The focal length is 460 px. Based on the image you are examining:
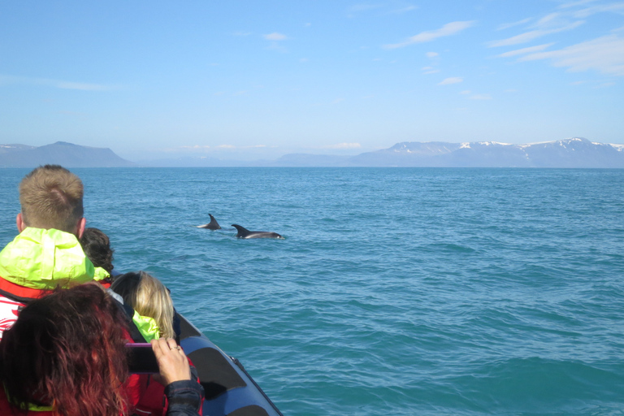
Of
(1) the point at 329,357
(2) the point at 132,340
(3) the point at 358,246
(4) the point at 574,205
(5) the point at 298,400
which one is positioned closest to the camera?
(2) the point at 132,340

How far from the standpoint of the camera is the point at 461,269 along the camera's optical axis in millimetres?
15125

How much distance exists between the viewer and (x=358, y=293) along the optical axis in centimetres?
1205

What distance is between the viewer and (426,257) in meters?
17.0

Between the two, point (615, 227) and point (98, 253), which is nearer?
point (98, 253)

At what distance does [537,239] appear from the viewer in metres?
21.2

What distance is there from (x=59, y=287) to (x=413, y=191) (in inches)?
2371

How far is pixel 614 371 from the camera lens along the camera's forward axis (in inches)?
313

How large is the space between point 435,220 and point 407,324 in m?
19.5

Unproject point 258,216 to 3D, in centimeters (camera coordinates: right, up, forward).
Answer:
(-363, -58, 3170)

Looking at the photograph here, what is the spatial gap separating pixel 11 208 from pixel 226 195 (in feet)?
78.7

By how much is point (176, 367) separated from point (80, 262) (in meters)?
0.87

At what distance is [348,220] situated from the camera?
28078 mm

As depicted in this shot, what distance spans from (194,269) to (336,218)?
52.0ft

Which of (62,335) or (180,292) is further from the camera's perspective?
(180,292)

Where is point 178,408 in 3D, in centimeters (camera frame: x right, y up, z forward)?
(-67, -100, 233)

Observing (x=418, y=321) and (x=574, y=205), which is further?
(x=574, y=205)

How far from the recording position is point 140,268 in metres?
14.5

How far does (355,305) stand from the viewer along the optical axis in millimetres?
11125

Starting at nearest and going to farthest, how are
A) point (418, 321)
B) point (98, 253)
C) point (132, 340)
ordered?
point (132, 340) < point (98, 253) < point (418, 321)

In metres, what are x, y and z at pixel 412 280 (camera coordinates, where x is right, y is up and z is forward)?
(2.92, -2.12, 13.53)

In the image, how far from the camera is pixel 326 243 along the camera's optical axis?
20.0m

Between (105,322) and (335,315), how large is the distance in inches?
352
